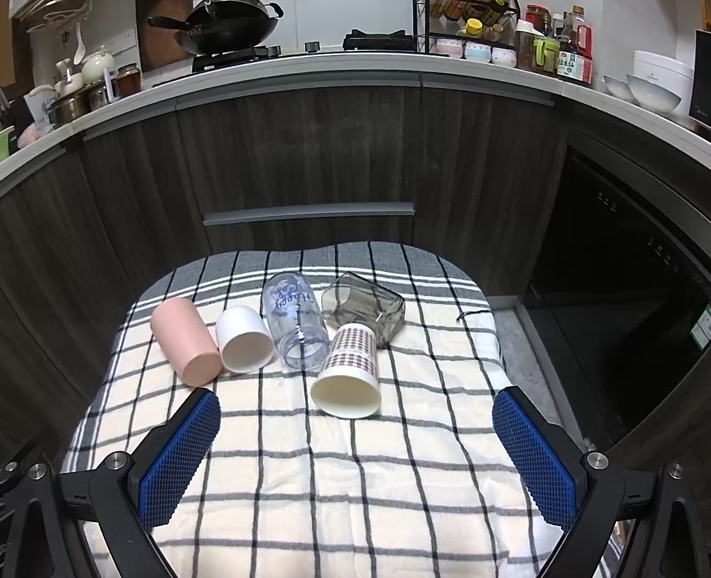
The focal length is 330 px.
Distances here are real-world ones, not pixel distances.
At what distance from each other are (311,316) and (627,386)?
0.67 meters

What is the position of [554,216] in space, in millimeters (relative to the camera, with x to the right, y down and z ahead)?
(554, -205, 782)

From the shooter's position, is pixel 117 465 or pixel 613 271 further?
pixel 613 271

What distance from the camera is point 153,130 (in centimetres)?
65.7

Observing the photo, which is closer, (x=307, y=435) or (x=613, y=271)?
(x=307, y=435)

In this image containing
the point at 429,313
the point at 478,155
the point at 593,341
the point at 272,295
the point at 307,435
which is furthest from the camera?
the point at 478,155

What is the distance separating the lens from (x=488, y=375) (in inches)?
14.76

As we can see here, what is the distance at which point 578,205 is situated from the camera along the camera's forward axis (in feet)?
2.17

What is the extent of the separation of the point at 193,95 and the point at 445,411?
32.12 inches

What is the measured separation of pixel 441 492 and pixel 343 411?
136mm

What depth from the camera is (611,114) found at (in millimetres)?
451

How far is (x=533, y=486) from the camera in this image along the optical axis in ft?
0.24

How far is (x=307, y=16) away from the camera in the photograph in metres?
0.90

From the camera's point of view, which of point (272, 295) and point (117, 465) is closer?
point (117, 465)

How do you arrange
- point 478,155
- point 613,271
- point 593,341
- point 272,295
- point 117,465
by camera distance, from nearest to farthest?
point 117,465 < point 272,295 < point 613,271 < point 593,341 < point 478,155

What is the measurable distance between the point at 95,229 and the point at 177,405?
31.73 inches

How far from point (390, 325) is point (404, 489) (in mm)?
196

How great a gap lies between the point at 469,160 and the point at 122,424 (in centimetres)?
88.0

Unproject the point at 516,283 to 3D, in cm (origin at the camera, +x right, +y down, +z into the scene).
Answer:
(53.8, -2.1, 100.9)

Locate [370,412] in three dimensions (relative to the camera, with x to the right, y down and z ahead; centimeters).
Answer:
(1.6, 13.1, 33.4)

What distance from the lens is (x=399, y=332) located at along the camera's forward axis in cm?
43.6

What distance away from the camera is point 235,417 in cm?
34.1

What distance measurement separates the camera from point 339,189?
80.7cm
